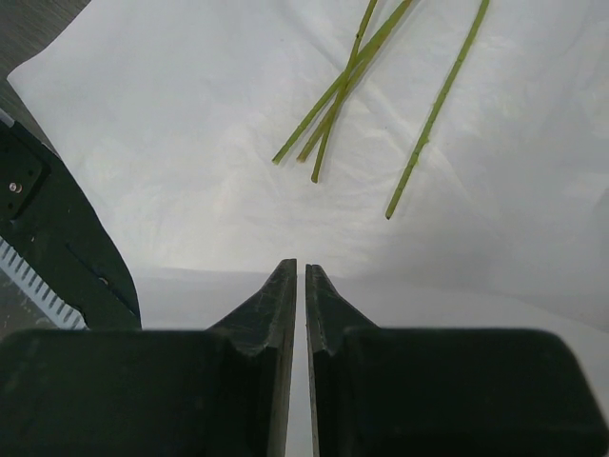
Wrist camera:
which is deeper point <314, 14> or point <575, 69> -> point <314, 14>
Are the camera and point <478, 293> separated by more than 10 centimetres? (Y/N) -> Y
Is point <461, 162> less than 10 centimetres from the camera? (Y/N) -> N
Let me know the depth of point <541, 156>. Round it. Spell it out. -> twenty-six centimetres
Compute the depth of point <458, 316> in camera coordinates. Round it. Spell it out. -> twenty-seven centimetres
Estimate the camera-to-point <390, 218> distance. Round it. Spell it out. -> twenty-eight centimetres
